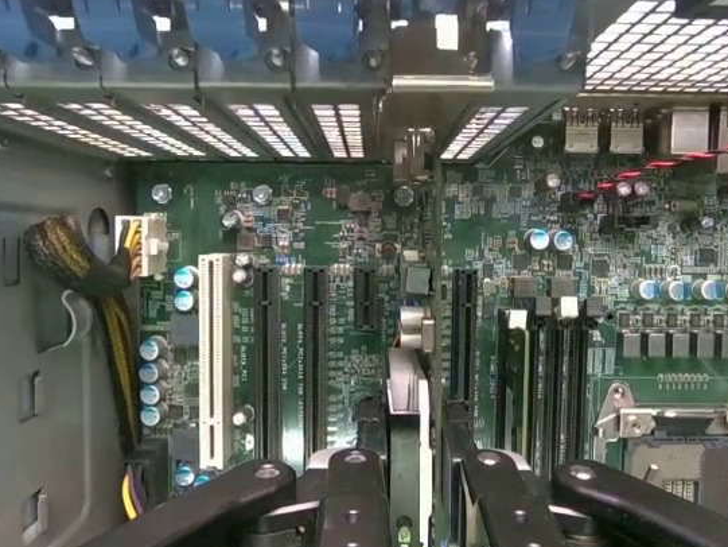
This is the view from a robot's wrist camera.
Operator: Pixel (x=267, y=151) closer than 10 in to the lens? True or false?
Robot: true
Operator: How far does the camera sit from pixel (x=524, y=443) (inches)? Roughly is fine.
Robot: about 9 in
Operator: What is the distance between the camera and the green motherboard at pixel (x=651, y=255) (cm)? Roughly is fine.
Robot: about 22 cm
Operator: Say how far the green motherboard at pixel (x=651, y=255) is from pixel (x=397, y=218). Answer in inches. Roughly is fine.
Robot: about 4 in
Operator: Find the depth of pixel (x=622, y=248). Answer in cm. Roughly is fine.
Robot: about 22 cm
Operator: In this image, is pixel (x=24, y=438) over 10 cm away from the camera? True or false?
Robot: true
